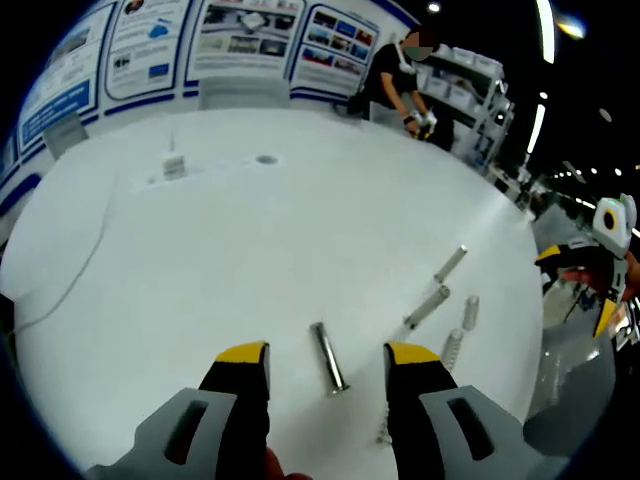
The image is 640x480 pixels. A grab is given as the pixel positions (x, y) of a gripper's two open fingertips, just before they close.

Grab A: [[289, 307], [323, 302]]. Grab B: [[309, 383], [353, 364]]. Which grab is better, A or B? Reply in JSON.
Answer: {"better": "B", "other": "misses"}

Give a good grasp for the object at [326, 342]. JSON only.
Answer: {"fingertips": [[309, 364], [345, 353]]}

